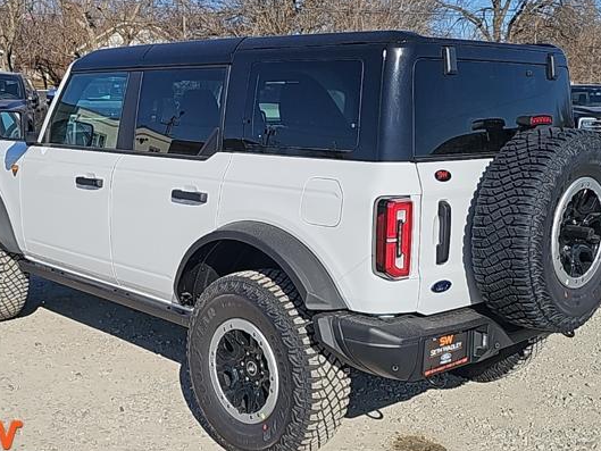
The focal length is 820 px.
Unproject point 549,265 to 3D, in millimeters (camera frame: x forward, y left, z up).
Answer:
(3513, -1053, -168)

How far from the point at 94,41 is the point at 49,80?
663 centimetres

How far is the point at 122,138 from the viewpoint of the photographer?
468 cm

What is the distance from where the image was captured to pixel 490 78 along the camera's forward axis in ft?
12.8

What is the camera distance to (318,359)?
3622mm

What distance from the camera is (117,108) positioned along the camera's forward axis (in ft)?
15.7

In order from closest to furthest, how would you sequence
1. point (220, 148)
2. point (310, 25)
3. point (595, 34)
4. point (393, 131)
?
point (393, 131)
point (220, 148)
point (310, 25)
point (595, 34)

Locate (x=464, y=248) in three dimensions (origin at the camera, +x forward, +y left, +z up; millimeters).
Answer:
(3632, -717, -100)

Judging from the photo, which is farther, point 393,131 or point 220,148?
point 220,148

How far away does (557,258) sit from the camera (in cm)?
359

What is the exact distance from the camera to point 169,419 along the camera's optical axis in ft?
14.5

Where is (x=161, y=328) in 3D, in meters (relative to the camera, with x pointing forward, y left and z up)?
(5.93, 1.00, -0.75)

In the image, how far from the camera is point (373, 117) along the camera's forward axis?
3468 mm

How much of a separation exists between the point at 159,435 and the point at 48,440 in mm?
558

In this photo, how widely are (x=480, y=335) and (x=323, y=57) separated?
4.72 feet

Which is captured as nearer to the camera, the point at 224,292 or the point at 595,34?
the point at 224,292

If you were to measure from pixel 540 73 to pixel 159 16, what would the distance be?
25.3 meters

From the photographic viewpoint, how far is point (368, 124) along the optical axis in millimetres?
3477

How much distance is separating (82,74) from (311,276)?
240cm

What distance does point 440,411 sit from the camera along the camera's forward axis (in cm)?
461

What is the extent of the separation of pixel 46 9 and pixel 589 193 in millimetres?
32155

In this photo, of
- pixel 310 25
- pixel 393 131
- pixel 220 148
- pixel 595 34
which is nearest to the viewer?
pixel 393 131
